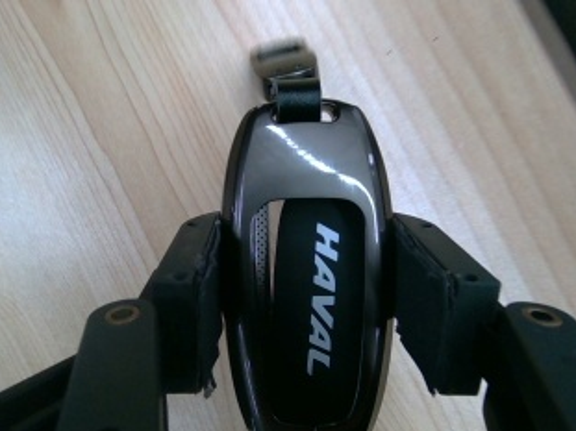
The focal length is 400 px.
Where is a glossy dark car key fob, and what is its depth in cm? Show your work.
Position in the image: (306, 197)
Opposite edges: (224, 274), (380, 271)
Size in pixels = √((380 - 224)² + (274 - 271)²) = 156 px
True size ≈ 3.2 cm
Distance = focal length · true size / size in pixels = 400 · 3.2 / 156 = 8.2 cm
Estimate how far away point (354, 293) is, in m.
0.083
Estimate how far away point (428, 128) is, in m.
0.153
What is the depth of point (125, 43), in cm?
15.7
